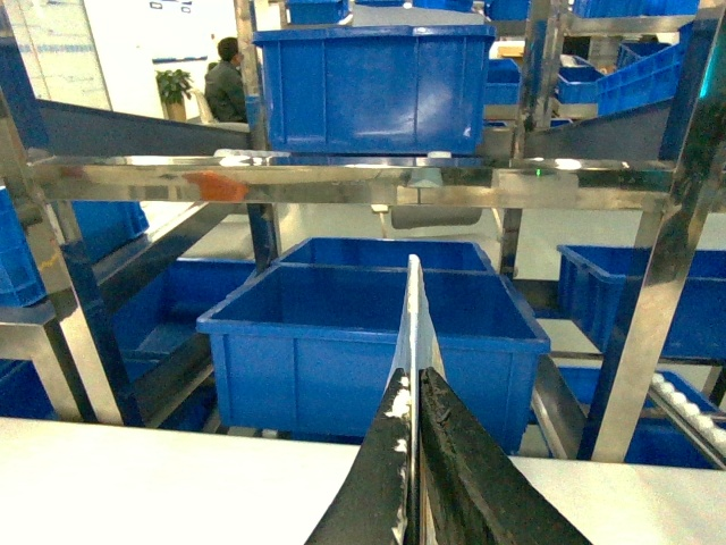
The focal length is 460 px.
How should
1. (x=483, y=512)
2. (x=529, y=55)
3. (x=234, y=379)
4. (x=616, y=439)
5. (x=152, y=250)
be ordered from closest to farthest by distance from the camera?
(x=483, y=512), (x=616, y=439), (x=234, y=379), (x=152, y=250), (x=529, y=55)

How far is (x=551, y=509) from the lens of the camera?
0.207 feet

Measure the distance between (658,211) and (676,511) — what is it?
0.32 meters

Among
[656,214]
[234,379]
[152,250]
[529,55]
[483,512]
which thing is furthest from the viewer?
[529,55]

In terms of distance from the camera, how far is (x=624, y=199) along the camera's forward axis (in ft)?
1.31

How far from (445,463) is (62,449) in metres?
0.66

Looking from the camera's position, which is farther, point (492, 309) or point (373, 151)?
point (492, 309)

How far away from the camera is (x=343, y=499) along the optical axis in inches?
2.50

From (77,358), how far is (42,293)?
13.0cm

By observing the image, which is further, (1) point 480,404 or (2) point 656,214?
(1) point 480,404

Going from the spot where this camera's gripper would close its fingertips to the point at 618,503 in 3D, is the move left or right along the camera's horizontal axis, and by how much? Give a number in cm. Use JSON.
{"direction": "right", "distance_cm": 25.4}

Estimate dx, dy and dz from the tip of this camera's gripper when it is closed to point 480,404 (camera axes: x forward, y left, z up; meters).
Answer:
(0.513, -0.132, -0.142)

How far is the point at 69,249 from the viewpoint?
20.01 inches

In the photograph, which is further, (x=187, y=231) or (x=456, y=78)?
(x=187, y=231)

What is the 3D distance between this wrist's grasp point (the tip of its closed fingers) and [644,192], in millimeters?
382

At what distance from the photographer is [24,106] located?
0.45 metres

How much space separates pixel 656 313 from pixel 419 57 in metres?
0.45

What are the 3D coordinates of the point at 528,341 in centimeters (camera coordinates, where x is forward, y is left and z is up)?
(57.0, -19.0, -7.4)

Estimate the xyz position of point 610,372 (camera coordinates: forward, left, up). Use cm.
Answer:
(49.5, -25.6, -9.9)

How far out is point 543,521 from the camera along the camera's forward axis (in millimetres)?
61

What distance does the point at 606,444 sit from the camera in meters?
0.53

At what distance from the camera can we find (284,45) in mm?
654

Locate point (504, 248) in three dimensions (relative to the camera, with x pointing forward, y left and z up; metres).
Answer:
(1.139, -0.320, 0.084)

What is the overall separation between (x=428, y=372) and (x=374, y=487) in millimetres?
32

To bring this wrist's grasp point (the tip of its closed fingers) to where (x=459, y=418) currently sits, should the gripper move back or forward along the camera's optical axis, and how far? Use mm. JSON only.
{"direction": "back", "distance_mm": 21}

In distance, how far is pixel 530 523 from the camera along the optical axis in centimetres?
6.0

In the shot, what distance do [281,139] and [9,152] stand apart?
0.35m
